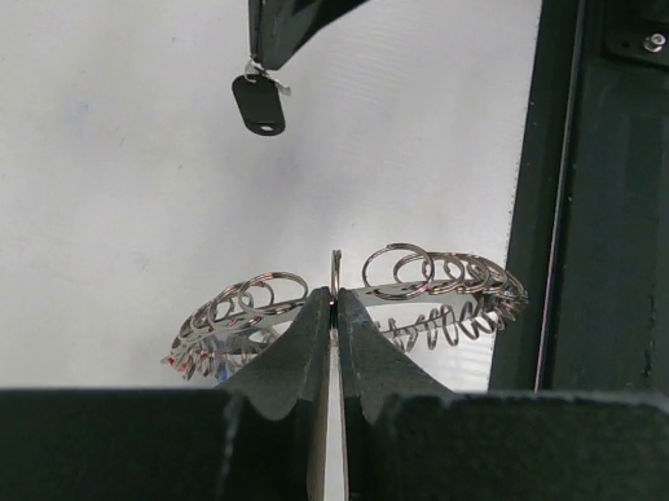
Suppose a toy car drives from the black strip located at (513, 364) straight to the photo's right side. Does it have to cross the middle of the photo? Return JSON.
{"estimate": "no"}
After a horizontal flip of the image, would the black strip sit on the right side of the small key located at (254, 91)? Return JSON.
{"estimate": "no"}
